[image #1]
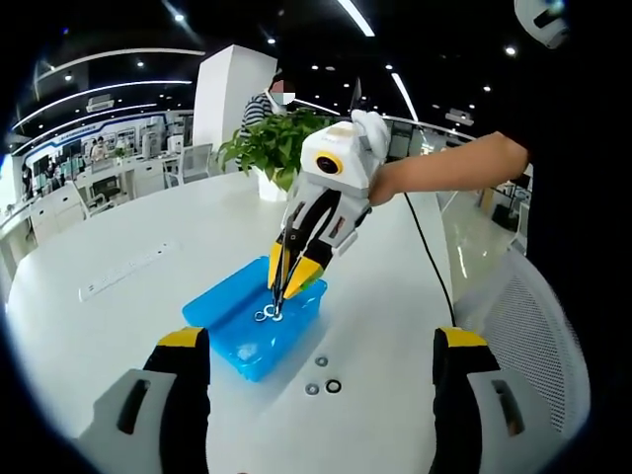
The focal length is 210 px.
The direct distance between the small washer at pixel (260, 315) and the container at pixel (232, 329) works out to five centimetres.
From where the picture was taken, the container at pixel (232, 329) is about twenty-five centimetres away.
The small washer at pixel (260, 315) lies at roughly twenty-eight centimetres from the camera.
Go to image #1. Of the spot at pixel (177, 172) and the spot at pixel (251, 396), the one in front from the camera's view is the spot at pixel (251, 396).
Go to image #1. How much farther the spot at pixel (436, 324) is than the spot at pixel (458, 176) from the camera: five centimetres.
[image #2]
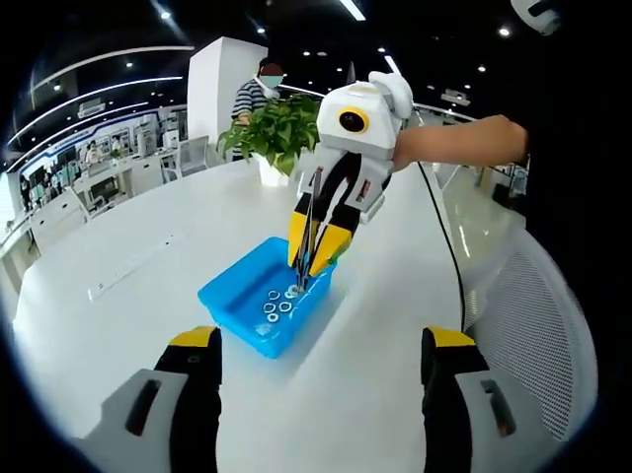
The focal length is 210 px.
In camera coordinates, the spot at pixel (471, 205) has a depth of three hundred fourteen centimetres.
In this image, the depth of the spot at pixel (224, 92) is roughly two hundred thirty-five centimetres.
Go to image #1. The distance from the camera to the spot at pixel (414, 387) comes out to nineteen centimetres.
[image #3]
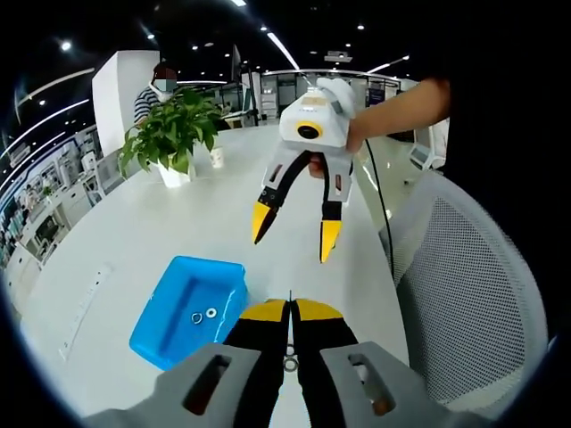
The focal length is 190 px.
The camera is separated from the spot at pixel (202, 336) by nineteen centimetres.
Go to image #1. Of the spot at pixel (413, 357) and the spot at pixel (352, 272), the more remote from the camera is the spot at pixel (352, 272).
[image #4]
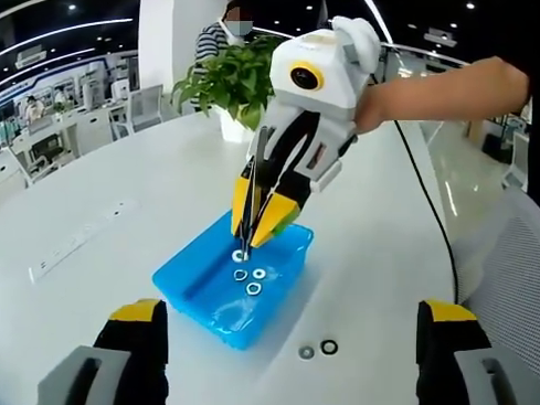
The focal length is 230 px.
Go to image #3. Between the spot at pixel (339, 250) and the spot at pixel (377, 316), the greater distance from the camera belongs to the spot at pixel (339, 250).
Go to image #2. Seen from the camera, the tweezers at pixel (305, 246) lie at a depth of eighteen centimetres.
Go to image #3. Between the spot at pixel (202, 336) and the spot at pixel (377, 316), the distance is twenty-four centimetres.
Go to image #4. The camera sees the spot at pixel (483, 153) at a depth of three hundred twenty-four centimetres.
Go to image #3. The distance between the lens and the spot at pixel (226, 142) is one hundred thirteen centimetres.
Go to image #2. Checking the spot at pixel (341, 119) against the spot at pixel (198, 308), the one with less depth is the spot at pixel (341, 119).
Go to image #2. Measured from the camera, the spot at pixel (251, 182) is seventy-nine centimetres away.
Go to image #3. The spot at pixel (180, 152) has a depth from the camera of forty-nine centimetres.
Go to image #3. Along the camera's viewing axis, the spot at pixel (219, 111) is fifty-five centimetres out.
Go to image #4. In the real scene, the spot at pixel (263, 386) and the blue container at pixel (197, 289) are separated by fourteen centimetres, point to point.
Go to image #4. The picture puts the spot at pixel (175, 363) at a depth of eighteen centimetres.
